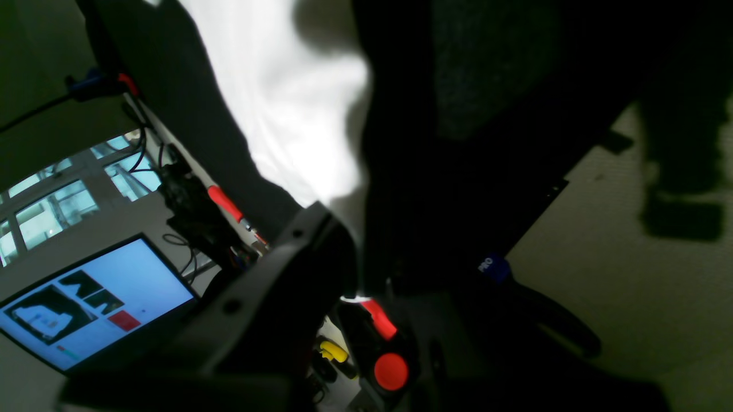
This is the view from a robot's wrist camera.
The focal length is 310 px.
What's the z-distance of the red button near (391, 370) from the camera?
20.5 centimeters
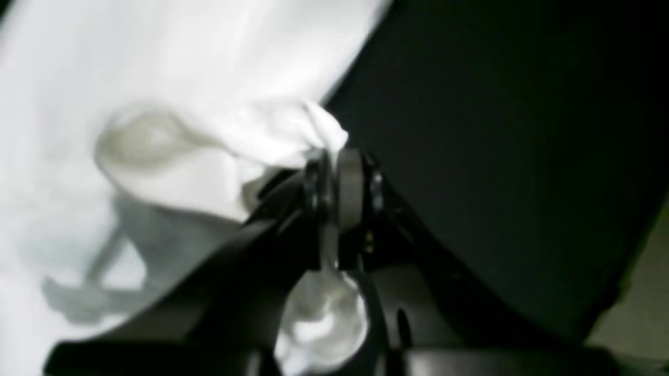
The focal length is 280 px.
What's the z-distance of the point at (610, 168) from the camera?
27.4 centimeters
